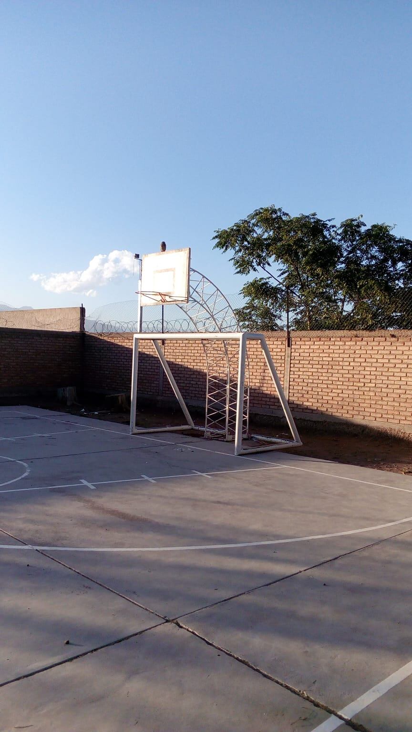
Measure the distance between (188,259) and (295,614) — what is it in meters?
8.60

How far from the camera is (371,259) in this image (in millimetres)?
17891

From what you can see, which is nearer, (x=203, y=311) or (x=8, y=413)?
(x=203, y=311)

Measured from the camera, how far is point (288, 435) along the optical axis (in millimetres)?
13141

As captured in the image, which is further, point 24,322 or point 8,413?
point 24,322

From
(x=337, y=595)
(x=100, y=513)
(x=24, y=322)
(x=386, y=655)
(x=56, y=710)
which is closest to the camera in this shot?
(x=56, y=710)

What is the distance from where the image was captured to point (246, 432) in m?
12.9

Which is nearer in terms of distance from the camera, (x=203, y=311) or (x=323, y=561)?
(x=323, y=561)

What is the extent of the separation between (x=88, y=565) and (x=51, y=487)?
2.90m

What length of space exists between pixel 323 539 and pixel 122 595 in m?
2.39

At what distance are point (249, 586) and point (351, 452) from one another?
7069 mm

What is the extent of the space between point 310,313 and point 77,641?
1455 cm

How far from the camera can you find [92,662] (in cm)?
325

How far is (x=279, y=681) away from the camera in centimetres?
315

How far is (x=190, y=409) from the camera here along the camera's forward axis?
16500mm

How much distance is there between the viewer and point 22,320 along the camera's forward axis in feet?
84.9

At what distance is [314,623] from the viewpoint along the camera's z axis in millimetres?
3885

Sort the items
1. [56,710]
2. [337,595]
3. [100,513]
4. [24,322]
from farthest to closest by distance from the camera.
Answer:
[24,322], [100,513], [337,595], [56,710]

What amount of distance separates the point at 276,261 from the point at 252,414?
644cm

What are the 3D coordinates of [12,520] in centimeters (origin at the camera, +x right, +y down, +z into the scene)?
(-213, 170, 598)

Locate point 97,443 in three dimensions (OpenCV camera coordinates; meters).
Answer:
(-2.22, 1.59, 11.16)

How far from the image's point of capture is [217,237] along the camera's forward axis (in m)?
20.3

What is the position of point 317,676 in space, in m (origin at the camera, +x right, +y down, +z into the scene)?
(0.66, 1.84, 3.23)
